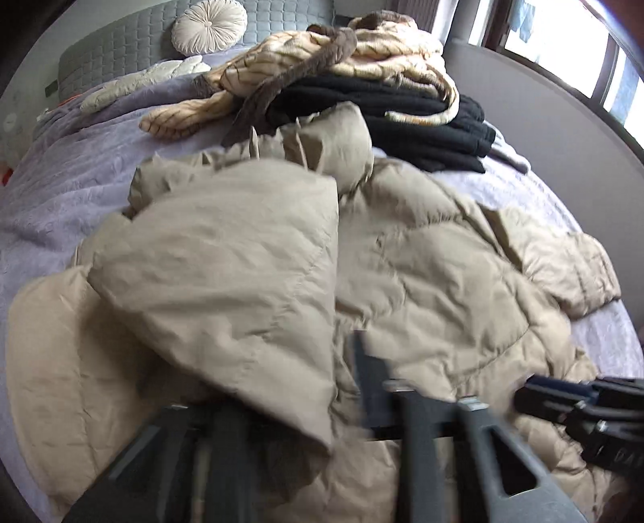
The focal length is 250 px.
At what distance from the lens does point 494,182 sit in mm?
332

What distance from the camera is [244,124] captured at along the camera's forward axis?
27.2cm

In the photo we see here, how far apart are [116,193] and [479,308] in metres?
0.443

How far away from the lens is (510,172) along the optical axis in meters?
0.363

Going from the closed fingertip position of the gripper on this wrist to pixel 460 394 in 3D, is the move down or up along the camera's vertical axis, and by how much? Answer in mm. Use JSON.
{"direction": "down", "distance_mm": 43}

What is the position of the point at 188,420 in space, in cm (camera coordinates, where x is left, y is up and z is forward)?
(4.3, -4.7, 6.0)

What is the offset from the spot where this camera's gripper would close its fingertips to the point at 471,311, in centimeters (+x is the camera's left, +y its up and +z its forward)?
(-11.0, 0.6, 2.7)

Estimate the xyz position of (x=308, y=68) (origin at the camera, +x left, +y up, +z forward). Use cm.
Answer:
(1.8, 25.2, 22.7)

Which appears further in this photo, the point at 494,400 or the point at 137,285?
the point at 494,400

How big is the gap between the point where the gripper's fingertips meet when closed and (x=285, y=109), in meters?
0.277

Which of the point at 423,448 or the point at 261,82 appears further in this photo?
the point at 261,82

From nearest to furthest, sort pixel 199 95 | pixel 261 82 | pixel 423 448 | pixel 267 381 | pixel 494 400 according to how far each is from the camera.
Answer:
pixel 423 448
pixel 267 381
pixel 494 400
pixel 261 82
pixel 199 95

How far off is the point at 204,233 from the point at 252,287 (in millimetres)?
35

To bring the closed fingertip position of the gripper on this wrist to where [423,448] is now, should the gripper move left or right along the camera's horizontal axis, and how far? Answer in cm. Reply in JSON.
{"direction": "right", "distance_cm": 2.6}

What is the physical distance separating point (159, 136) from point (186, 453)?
486mm

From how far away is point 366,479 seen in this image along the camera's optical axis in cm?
9.6

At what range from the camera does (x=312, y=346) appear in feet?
0.290

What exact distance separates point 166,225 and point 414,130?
32.5 cm

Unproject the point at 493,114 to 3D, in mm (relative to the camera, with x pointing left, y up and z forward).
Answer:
(-673, 627, 650)

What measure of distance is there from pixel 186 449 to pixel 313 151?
0.201m

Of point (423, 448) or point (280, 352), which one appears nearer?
point (423, 448)

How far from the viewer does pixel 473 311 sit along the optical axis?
158mm

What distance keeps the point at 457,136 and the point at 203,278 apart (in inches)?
15.29

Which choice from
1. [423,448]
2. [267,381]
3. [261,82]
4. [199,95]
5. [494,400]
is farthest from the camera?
[199,95]

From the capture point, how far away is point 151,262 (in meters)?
0.082

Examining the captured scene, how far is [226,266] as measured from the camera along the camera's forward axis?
0.296 ft

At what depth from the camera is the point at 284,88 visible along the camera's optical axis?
9.60 inches
